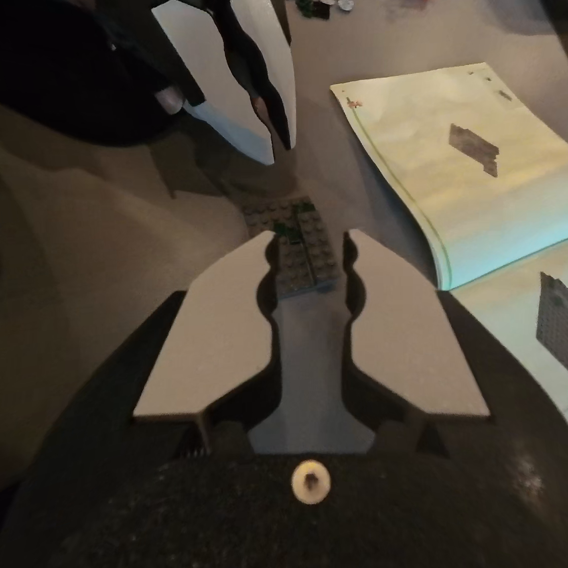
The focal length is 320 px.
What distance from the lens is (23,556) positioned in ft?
0.173

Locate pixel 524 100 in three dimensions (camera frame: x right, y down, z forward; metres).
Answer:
(0.237, -0.182, 0.281)

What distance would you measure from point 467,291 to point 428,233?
5.3cm

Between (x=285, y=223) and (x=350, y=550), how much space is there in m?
0.187

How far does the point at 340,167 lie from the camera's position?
0.770 feet

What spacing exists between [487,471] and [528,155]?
28.5 cm

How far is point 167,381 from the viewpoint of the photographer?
0.073m

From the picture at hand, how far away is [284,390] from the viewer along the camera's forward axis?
0.630 feet

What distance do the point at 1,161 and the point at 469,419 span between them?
26.8 centimetres

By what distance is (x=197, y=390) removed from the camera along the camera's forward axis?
0.071 m

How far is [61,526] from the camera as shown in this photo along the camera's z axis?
5.5cm

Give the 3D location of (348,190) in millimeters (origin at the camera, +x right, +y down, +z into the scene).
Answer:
(50, -71, 231)

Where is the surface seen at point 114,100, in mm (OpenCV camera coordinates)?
(-108, -121, 210)

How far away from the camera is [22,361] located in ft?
0.592

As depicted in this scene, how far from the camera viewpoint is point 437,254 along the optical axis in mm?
203

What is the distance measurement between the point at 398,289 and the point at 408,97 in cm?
24.7

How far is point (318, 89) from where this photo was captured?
0.250m

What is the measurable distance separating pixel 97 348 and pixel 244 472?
0.527 ft
